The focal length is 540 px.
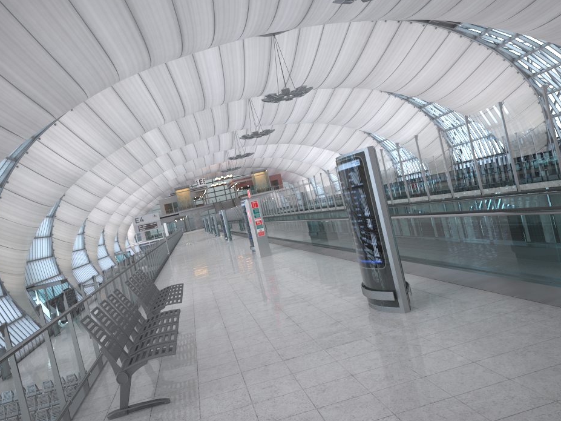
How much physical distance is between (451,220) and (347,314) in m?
1.77

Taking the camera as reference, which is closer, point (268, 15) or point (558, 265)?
point (558, 265)

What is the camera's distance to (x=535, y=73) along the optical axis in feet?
153

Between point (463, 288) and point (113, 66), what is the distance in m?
25.8

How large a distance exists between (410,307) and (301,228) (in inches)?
391

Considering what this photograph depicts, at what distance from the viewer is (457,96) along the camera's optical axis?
167 ft

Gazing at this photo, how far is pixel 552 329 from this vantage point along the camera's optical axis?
437 cm

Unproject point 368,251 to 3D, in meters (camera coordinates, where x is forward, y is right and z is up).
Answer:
(6.24, 1.02, -0.48)

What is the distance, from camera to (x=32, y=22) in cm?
2280

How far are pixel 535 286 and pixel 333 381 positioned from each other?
2305 millimetres

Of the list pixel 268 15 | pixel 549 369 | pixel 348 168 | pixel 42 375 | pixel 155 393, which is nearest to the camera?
pixel 549 369

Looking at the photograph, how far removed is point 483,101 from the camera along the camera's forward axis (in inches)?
1988

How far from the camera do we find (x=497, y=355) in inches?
161

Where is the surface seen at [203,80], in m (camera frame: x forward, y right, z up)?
(43.37, -6.28, 10.50)

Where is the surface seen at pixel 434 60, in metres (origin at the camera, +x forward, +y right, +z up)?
(46.89, 13.46, 13.04)

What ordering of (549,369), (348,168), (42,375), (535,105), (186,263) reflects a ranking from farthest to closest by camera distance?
(186,263) > (535,105) > (348,168) > (42,375) > (549,369)

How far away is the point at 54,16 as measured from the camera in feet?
75.9

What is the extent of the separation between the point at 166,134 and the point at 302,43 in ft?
78.4

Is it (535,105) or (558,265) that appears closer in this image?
(558,265)

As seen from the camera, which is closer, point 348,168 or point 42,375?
point 42,375

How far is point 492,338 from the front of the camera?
14.7 ft

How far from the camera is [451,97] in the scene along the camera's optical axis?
5134 cm

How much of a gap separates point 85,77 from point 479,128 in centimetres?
2387
